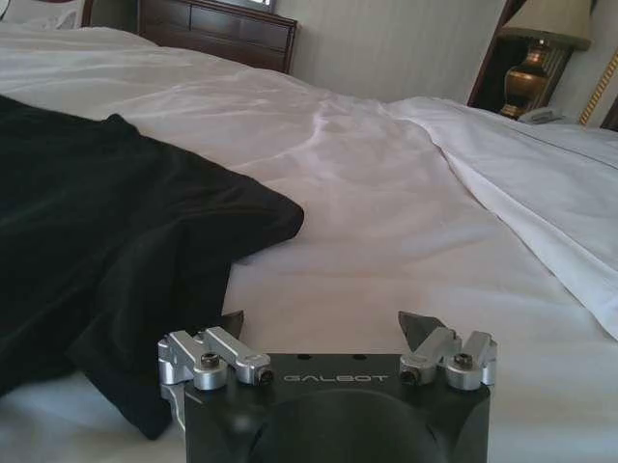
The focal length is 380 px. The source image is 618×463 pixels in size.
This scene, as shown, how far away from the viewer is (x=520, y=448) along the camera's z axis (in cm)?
15.6

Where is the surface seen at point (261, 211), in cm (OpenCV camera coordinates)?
(-3.0, -1.6, 26.2)

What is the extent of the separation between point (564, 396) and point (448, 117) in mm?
700

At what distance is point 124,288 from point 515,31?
2297 mm

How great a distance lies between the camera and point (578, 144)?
0.646 meters

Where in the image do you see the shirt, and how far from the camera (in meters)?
(117,211), 0.255 meters

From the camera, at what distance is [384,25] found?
2974 millimetres

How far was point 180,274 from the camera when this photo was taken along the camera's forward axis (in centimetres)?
21.0

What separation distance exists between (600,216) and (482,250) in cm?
13.5

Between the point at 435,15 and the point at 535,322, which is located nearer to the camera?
the point at 535,322

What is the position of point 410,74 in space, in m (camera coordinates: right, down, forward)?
(0.882, -1.335, 3.123)

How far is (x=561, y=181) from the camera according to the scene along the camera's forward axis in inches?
17.02

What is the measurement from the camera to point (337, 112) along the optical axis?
893 mm

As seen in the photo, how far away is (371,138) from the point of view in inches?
24.48

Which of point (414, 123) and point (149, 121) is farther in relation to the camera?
point (414, 123)

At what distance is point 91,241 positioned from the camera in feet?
0.714

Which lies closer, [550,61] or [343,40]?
[550,61]

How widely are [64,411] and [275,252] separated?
0.492 feet
